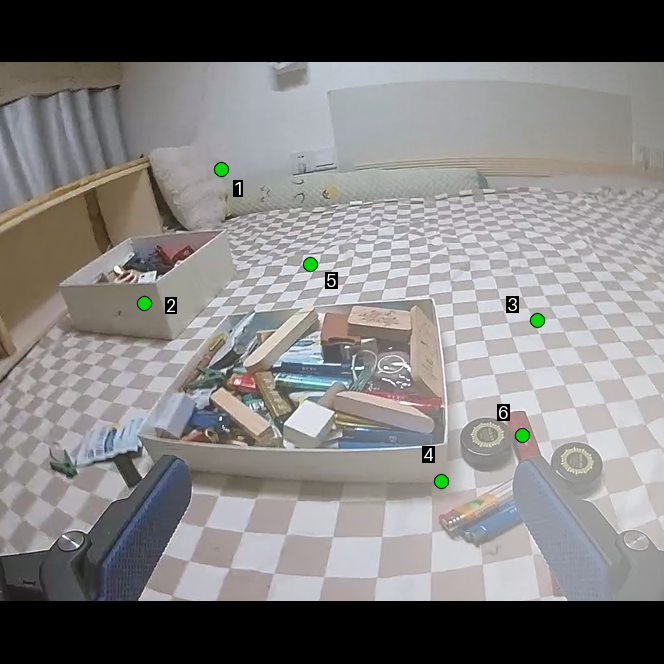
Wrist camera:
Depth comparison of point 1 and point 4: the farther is point 1.
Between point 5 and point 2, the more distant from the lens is point 5.
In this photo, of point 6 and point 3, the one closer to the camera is point 6.
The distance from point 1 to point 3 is 1.296 m.
